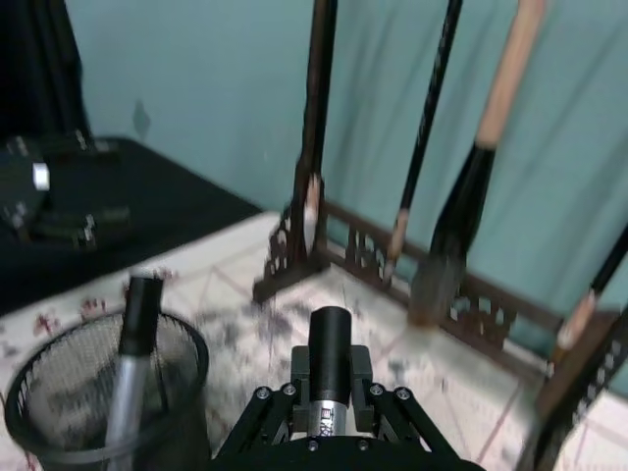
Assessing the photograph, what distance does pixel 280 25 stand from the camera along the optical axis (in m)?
0.426

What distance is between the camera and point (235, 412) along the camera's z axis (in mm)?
262

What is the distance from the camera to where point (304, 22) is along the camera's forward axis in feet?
1.346

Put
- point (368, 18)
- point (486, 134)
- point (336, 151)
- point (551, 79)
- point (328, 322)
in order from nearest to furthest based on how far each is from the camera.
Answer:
point (328, 322) → point (486, 134) → point (551, 79) → point (368, 18) → point (336, 151)

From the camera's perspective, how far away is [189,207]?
1.582ft

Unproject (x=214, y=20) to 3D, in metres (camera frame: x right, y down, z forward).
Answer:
(-0.128, -0.274, 0.484)

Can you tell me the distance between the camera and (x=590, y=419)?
0.269m

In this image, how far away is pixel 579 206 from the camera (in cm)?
30.3

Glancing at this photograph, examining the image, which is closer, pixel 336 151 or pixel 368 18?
pixel 368 18

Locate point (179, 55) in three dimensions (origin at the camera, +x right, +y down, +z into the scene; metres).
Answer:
(-0.199, -0.265, 0.559)

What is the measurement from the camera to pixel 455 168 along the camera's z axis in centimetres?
35.7

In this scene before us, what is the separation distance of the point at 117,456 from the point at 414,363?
20.7cm

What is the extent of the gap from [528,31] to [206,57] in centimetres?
44.3

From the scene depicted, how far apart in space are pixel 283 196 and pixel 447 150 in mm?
245

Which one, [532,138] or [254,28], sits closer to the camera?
[532,138]

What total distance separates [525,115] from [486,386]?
8.41 inches

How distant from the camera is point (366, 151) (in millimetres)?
423

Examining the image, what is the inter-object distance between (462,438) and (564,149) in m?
0.227

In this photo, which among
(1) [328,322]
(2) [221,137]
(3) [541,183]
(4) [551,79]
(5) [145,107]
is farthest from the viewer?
(5) [145,107]

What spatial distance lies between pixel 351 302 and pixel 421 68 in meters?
0.223

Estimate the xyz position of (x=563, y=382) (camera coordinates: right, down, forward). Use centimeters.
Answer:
(15.0, 8.8, 23.0)

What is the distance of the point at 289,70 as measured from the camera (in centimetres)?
44.1

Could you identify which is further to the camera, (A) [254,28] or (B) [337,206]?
(A) [254,28]
